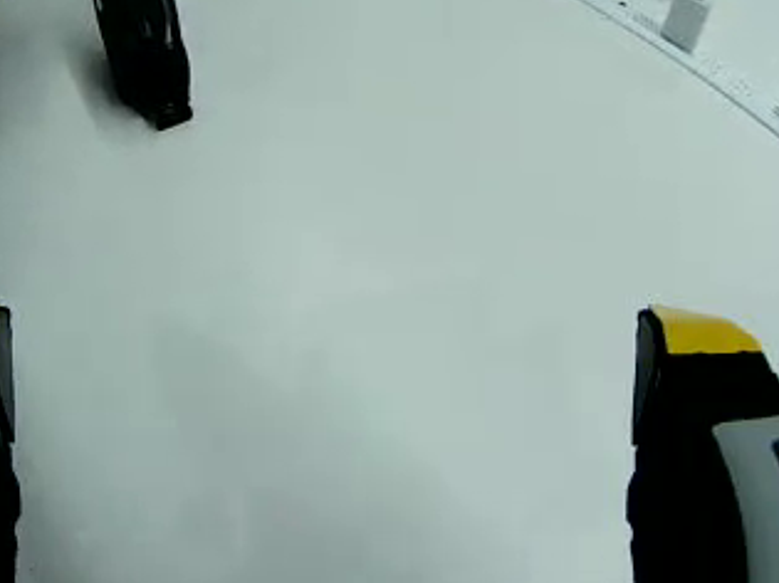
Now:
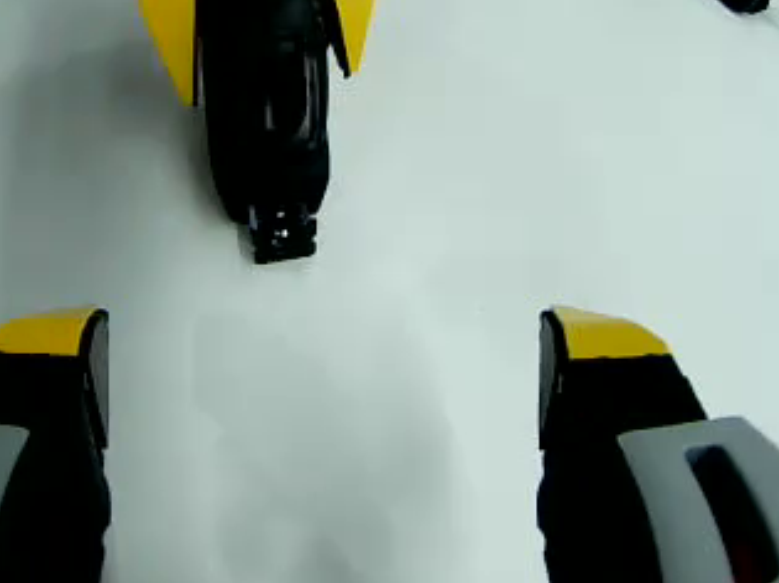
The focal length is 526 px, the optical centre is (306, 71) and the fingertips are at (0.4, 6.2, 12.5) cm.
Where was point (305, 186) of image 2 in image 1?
[178, 73]
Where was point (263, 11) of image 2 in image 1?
out of view
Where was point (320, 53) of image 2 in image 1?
out of view
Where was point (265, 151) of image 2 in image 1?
[149, 57]
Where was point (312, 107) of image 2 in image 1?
[171, 22]
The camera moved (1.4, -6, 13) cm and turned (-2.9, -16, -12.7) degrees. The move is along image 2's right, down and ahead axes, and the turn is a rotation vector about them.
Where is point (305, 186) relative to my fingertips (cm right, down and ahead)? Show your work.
Same point in image 1: (178, 73)
Lens distortion: small
Corrected for the turn = (178, 73) rotated by (2.9, 16, 12.7) degrees = (332, 35)
Shift in y = 35 − 186 = -151 px
Pixels from centre = 35 − 71 = -36 px
Depth = (focal length × move down − pixels from centre × move ahead) ÷ shift = (526 × (-6) − (-36) × 13) ÷ (-151) = (-3156 − (-468)) ÷ (-151) = -2688 ÷ (-151) = 17.8 cm
Right of the camera = (x − centre x) × depth ÷ focal length = (305 − 306) × 17.8 ÷ 526 = 0.0 cm
Down from the camera = (y − centre y) × depth ÷ focal length = (186 − 71) × 17.8 ÷ 526 = 3.9 cm
From the fingertips = (right, down, depth) − fingertips = (0.0, 3.9, 17.8) − (0.4, 6.2, 12.5) = (-0.4, -2.3, 5.3) cm
Between the fingers? no
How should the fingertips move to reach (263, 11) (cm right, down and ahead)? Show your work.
Same point in image 1: out of view, so can't triangulate
Depth ≈ 17.2 cm
Right of the camera = (x − centre x) × depth ÷ focal length = (263 − 306) × 17.2 ÷ 526 = -1.4 cm
Down from the camera = (y − centre y) × depth ÷ focal length = (11 − 71) × 17.2 ÷ 526 = -2.0 cm
From the fingertips = (right, down, depth) − fingertips = (-1.4, -2.0, 17.2) − (0.4, 6.2, 12.5) = (-1.8, -8.2, 4.7) cm
Between the fingers? no
